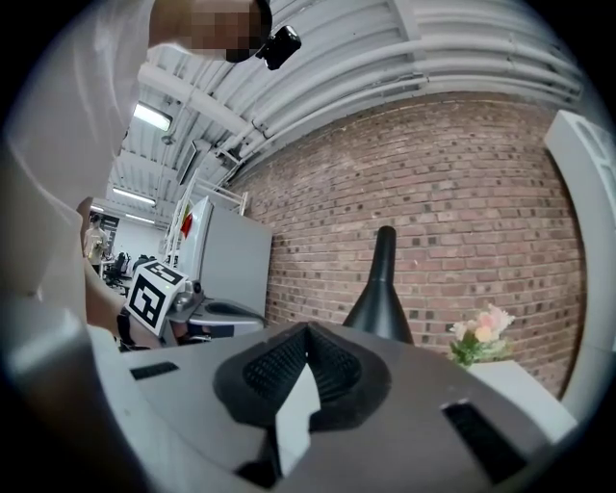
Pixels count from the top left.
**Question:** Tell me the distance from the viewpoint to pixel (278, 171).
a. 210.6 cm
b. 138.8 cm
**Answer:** b.

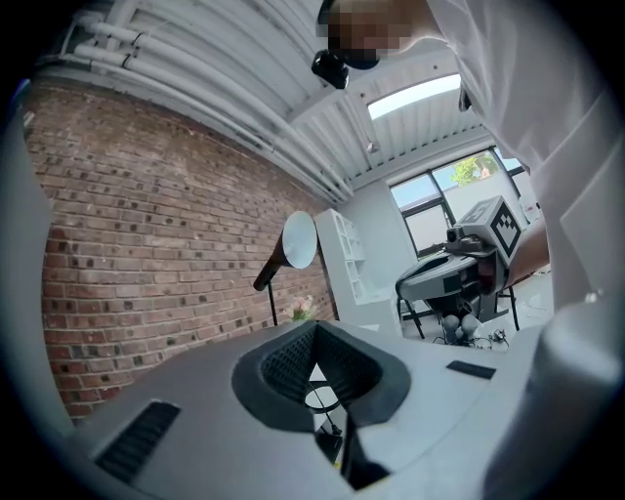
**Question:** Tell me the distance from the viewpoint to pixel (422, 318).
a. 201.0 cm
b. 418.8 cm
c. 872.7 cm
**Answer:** a.

